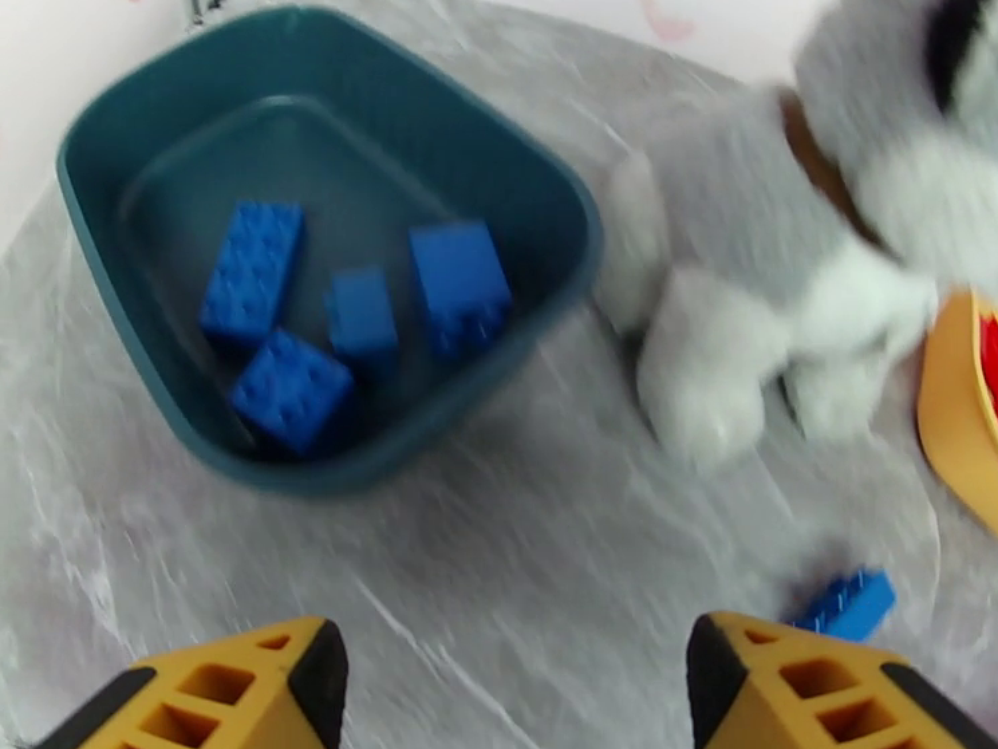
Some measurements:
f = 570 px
Seen from the wrist camera, if a straight sideways move brings the gripper against the grey-and-white plush dog @ (831, 215), which side of the grey-and-white plush dog @ (831, 215), left or right, stays untouched? -> Right
Would an arrow drawn from the gripper pointing away from the grey-and-white plush dog @ (831, 215) aim to the right or left? -> Left
